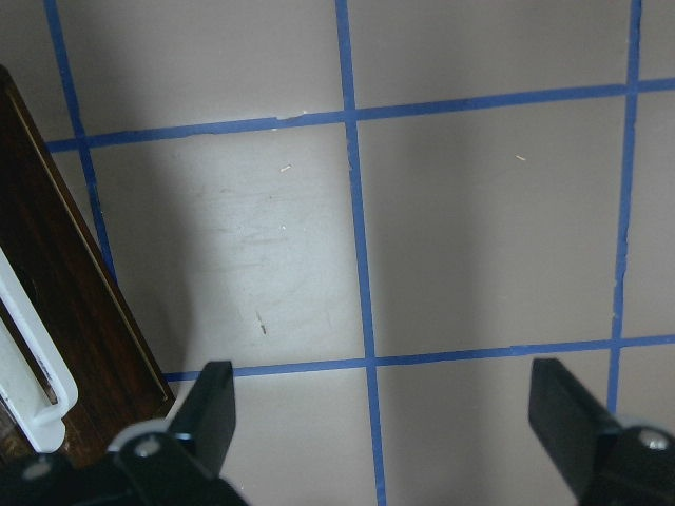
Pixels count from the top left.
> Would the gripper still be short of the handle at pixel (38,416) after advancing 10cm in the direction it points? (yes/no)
Yes
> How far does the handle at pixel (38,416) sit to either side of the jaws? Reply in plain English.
Estimate: 21.2cm to the left.
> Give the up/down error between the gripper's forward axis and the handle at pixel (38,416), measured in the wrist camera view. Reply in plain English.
9.9cm down in the wrist view.
